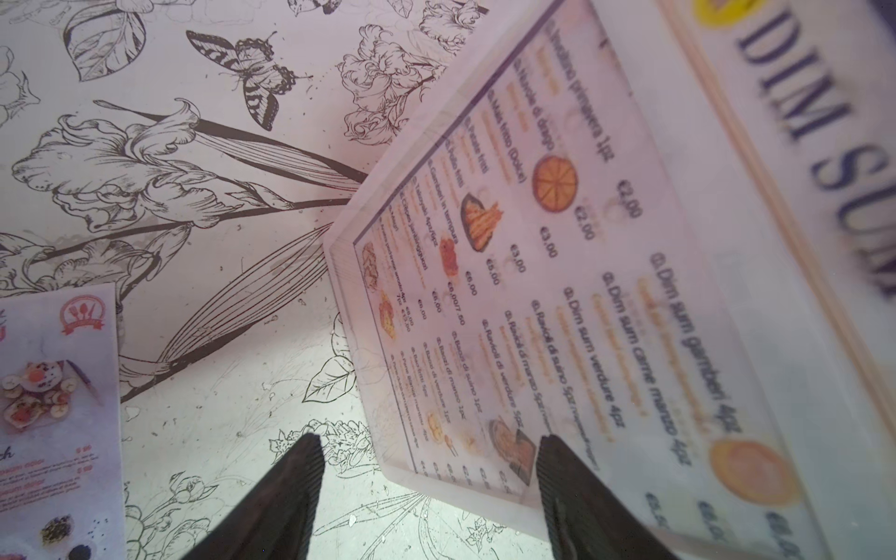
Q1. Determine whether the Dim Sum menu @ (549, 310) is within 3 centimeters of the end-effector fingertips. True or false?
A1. false

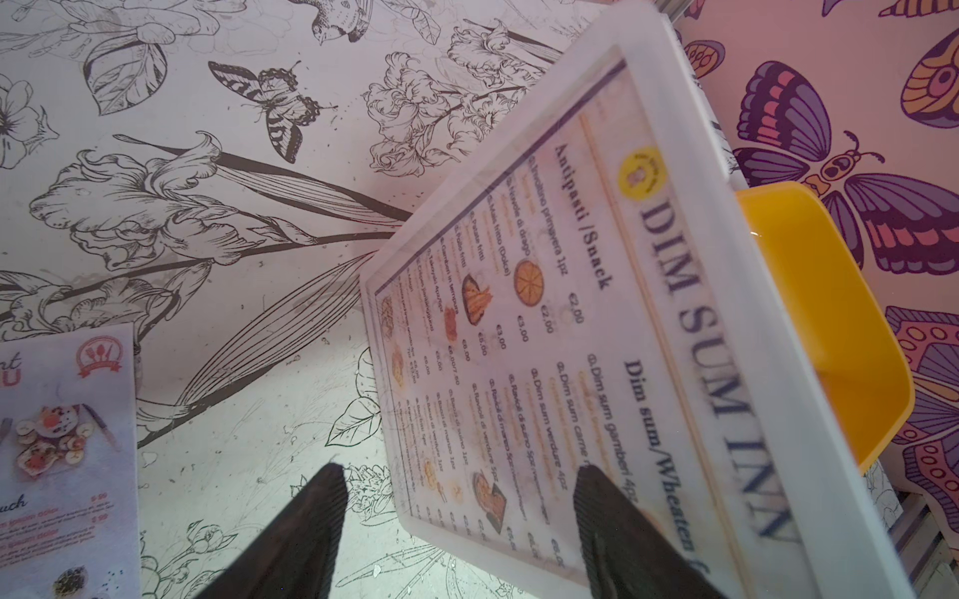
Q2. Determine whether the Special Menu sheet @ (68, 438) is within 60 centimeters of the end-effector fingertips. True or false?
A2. true

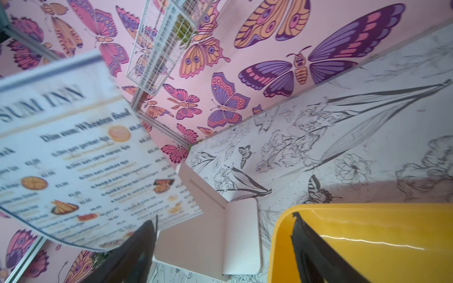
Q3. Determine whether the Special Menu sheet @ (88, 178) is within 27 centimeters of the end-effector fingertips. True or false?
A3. true

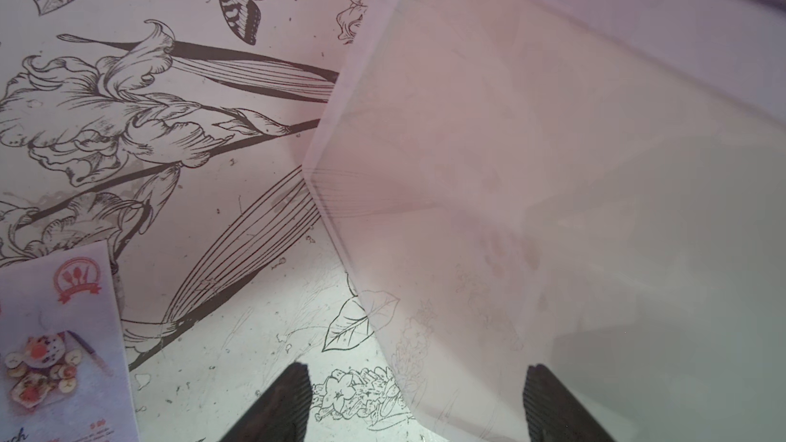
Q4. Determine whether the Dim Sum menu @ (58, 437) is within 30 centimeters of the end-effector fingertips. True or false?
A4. true

